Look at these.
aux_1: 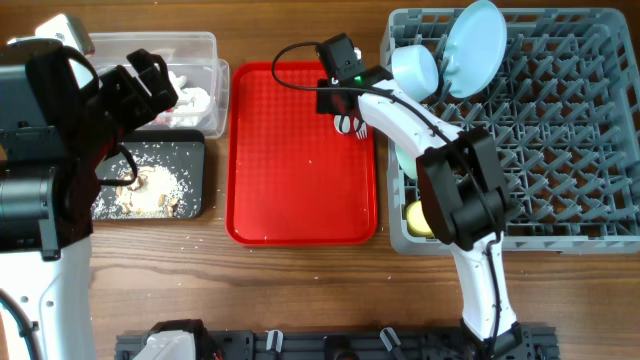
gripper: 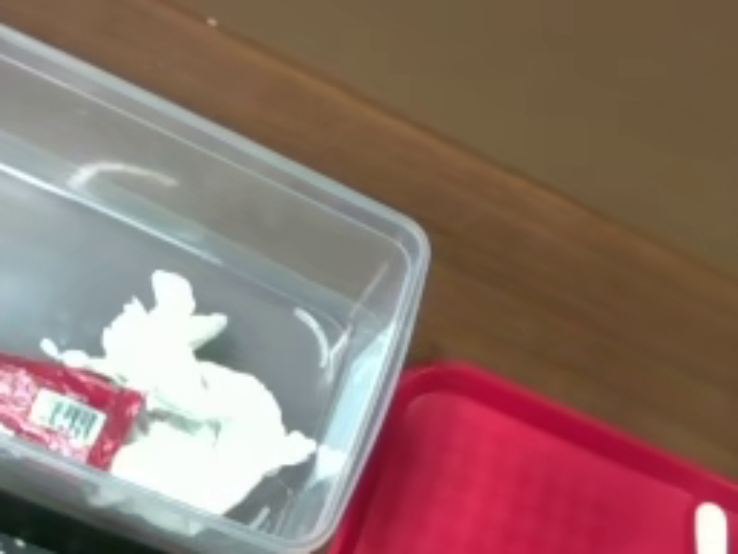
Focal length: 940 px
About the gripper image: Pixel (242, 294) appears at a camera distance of 54.5 cm.
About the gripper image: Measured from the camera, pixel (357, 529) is 49.4 cm away.
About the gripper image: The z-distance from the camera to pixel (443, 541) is 50.6 cm.
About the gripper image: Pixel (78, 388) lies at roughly 45.8 cm from the camera.
